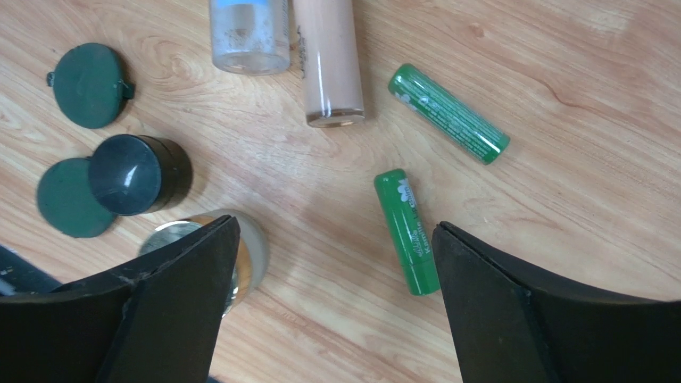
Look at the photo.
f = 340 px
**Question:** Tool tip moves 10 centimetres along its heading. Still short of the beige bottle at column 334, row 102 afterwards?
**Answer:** No

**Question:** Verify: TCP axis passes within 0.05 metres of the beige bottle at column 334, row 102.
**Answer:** Yes

